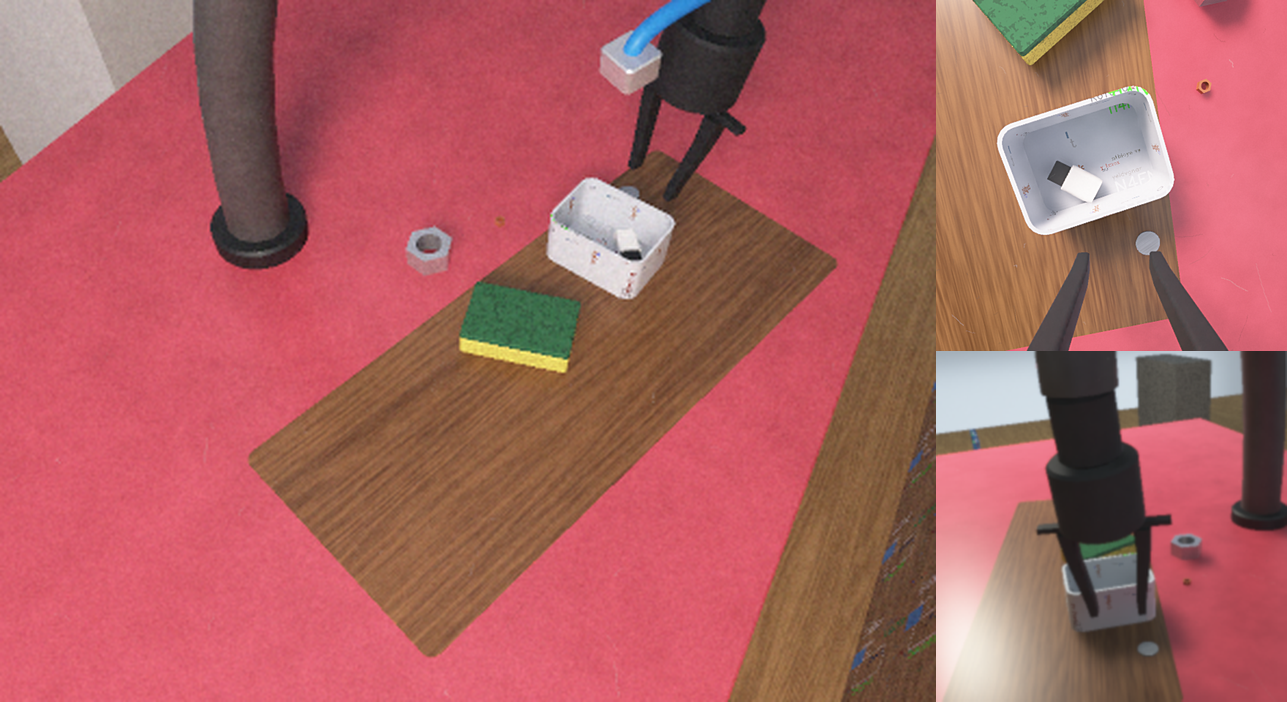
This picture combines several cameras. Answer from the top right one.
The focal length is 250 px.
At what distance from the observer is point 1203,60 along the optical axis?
19.9 cm

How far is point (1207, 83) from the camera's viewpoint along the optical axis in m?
0.20

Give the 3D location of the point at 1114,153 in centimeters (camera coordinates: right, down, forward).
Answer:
(0.2, -1.8, 19.9)

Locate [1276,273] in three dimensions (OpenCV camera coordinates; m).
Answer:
(0.150, 0.088, 0.227)

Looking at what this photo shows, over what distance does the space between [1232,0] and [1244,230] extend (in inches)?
7.37

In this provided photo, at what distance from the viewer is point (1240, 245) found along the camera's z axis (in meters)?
0.22

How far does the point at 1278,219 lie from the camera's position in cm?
22.0

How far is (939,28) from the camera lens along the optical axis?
182mm

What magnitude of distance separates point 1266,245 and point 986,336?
257mm

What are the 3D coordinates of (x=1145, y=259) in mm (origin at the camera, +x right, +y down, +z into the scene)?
(30, 73, 216)

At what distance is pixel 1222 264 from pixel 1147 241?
7.2cm

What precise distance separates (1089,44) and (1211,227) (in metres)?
0.18

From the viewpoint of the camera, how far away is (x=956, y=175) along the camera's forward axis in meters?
0.20

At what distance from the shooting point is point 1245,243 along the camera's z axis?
8.70 inches

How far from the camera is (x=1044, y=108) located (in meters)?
0.19

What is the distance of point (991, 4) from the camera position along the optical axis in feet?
0.52
